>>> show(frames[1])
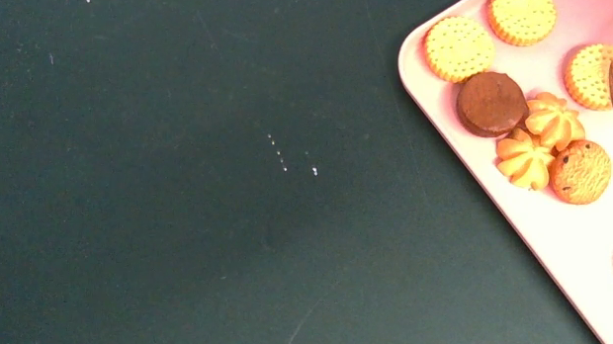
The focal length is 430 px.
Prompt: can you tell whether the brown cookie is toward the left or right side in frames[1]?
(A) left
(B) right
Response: (B)

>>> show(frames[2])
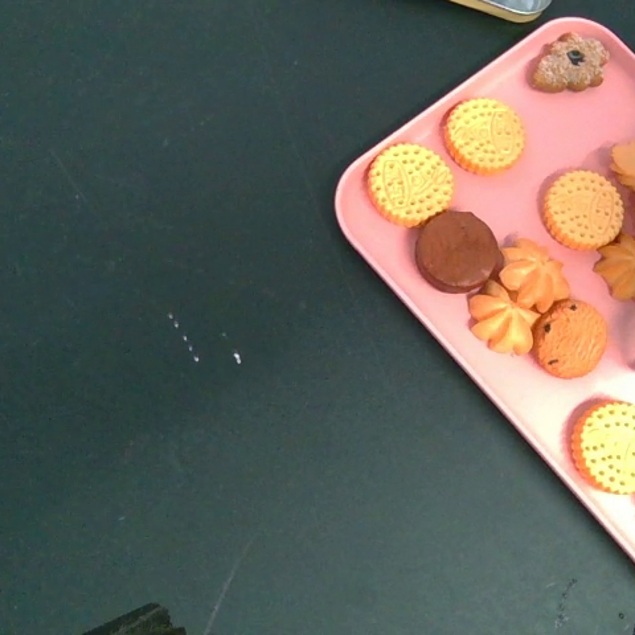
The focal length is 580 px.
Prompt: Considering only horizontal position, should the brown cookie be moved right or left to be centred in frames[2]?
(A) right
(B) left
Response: (B)

